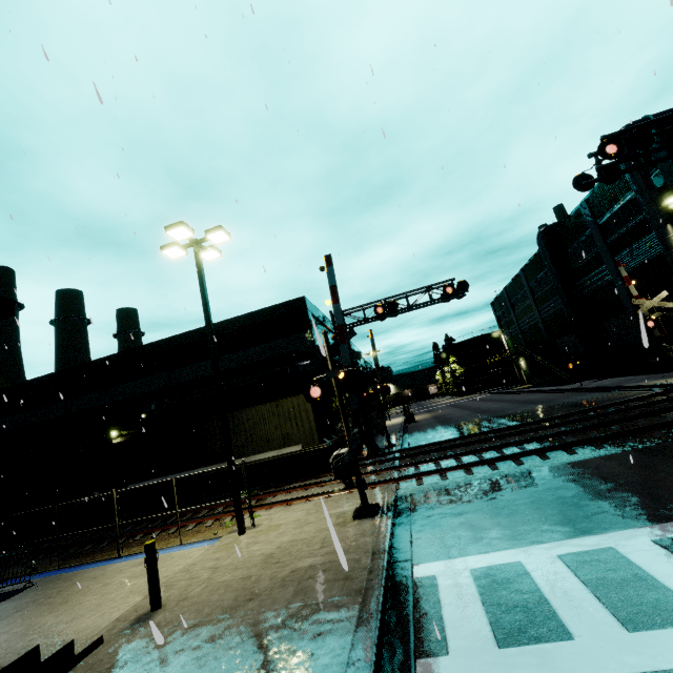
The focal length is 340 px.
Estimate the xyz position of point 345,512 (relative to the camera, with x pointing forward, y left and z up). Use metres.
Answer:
(9.69, -0.26, -5.07)

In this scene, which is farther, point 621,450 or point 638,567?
point 621,450

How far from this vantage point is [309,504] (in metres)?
11.7

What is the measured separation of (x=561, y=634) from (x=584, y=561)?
1751mm

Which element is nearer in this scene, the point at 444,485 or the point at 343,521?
the point at 343,521

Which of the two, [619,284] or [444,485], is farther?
[619,284]

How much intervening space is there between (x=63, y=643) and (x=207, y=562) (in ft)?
11.3

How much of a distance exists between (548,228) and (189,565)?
40.0 metres

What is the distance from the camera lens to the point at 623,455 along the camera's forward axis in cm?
956

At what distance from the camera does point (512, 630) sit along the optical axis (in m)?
4.13

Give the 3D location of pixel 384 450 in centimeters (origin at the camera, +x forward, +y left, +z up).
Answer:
(2016, -287, -683)

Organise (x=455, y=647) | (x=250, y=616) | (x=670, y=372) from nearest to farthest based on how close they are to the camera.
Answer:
(x=455, y=647) < (x=250, y=616) < (x=670, y=372)

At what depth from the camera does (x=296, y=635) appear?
462 centimetres

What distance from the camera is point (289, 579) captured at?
633 cm

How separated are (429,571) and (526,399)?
108 ft

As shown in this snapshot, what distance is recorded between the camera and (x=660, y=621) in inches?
147

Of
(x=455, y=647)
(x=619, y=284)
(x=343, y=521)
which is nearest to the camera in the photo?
(x=455, y=647)

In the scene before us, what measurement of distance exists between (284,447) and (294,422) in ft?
4.42

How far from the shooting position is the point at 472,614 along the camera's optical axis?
459cm

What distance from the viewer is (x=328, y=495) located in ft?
39.1

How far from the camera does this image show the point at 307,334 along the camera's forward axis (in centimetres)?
2255

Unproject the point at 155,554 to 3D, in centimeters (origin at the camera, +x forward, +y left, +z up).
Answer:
(668, 360, -433)

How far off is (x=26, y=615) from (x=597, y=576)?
12026mm
